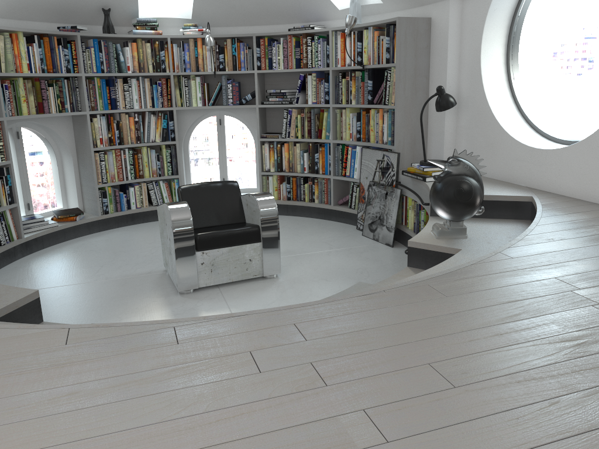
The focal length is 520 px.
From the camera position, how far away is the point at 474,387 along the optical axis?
4.55 ft

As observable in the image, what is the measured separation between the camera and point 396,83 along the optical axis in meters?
4.71

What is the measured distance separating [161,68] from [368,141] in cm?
242

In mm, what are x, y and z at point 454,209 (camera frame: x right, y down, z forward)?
(950, 0, 3172)

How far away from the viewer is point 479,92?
436 centimetres

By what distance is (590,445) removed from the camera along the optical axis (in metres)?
1.16

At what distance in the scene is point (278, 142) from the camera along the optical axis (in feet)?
19.8

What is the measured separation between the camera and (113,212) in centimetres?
570

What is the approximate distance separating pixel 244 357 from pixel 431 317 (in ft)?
2.22

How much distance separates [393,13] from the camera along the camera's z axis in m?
5.14

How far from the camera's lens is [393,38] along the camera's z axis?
474 centimetres

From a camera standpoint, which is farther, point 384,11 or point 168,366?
point 384,11

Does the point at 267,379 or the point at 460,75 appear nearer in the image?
the point at 267,379

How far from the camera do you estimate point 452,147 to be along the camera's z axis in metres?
4.73

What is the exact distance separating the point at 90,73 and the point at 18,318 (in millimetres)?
3466

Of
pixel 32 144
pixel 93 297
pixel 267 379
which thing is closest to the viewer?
pixel 267 379

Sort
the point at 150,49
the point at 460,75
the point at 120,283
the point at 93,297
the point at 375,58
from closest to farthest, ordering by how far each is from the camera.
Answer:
the point at 93,297
the point at 120,283
the point at 460,75
the point at 375,58
the point at 150,49

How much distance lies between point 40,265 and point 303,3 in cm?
368

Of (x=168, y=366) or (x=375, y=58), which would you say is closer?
(x=168, y=366)

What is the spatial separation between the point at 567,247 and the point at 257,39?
420 cm

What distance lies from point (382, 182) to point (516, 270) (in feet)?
9.33

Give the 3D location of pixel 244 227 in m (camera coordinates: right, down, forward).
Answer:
(-0.43, 0.14, 3.99)

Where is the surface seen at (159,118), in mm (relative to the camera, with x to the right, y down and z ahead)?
(-1570, -1009, 5810)
